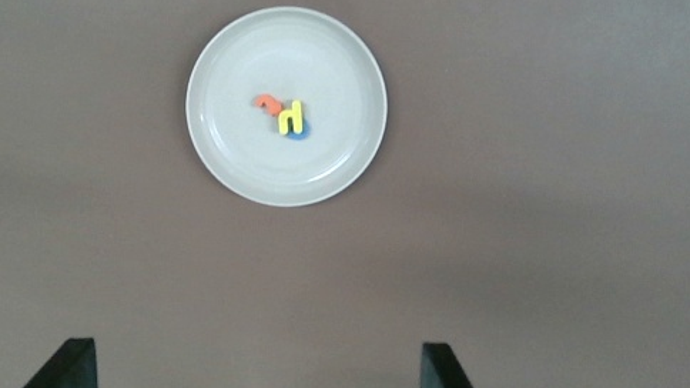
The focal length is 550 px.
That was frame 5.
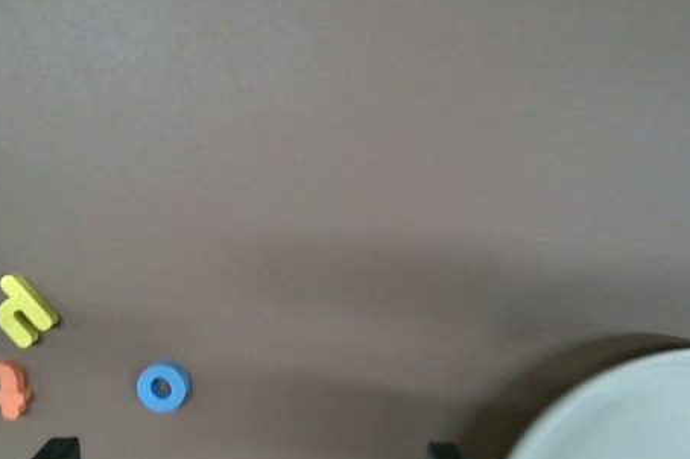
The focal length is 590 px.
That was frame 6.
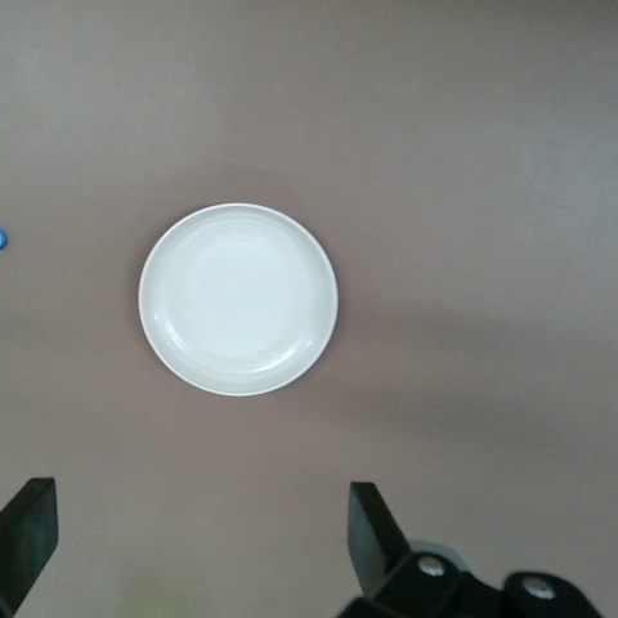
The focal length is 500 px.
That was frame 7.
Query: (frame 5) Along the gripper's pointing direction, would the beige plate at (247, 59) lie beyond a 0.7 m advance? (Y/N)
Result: N.
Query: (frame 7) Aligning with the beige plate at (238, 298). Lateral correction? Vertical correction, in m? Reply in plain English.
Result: To line the gripper up with the beige plate at (238, 298), it should move 0.013 m to the right and 0.032 m up.
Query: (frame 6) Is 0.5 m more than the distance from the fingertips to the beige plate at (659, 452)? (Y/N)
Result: Y.
